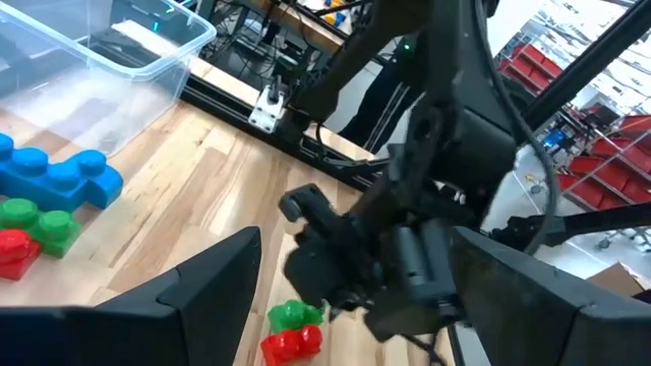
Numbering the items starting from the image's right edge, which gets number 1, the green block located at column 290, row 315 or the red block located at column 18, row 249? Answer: The green block.
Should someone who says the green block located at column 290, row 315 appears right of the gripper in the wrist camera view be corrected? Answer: Yes.
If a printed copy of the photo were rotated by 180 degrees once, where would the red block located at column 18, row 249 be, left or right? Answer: Right.
